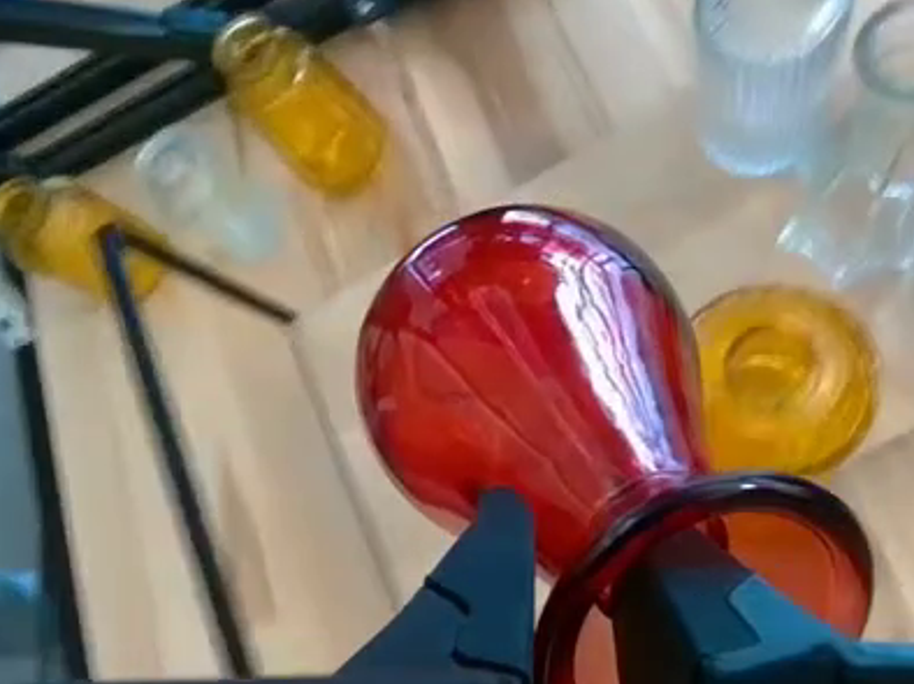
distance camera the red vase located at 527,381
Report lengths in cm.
I'd estimate 11.8cm.
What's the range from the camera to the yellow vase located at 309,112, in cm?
Approximately 42.4cm.
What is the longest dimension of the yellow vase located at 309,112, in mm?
around 113mm
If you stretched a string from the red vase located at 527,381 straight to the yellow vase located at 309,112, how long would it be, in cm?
Roughly 36.0cm.
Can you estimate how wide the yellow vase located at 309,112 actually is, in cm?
About 5.6cm, judging by the image.
